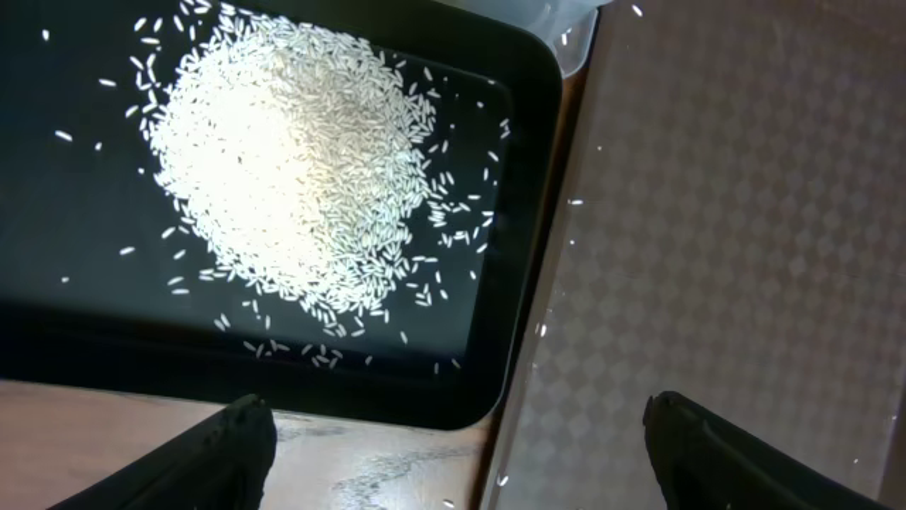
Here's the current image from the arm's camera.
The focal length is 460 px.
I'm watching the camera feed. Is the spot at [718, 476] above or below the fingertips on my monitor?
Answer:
below
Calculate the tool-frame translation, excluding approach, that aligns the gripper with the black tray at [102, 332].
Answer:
left: 167 mm and down: 55 mm
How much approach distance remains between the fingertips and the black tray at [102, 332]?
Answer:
roughly 106 mm
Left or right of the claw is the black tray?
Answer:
left
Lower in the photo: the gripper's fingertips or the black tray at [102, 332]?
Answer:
the gripper's fingertips
